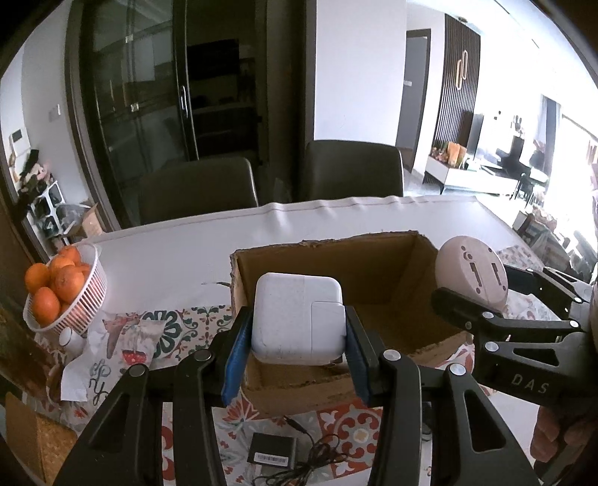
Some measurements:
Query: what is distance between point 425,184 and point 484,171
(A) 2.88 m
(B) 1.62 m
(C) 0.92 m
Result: (C) 0.92 m
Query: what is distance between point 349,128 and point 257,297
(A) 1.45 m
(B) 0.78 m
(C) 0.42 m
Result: (A) 1.45 m
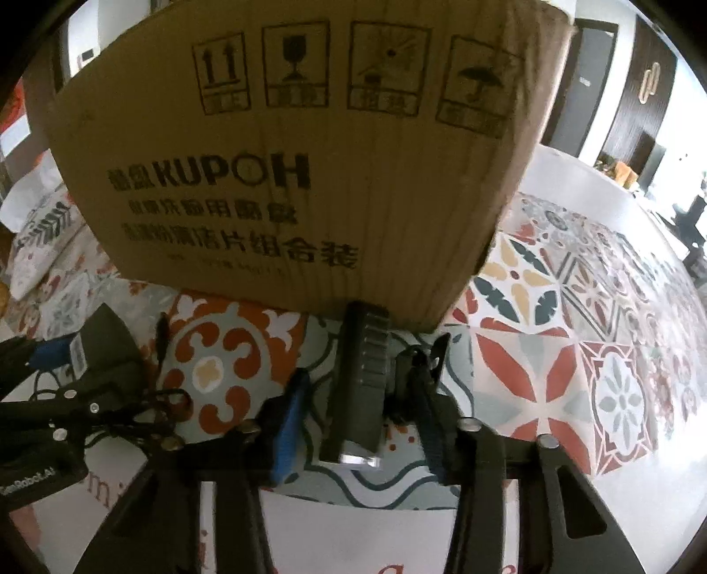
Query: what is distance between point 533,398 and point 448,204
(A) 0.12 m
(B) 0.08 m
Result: (A) 0.12 m
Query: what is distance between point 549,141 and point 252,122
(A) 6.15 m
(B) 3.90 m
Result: (B) 3.90 m
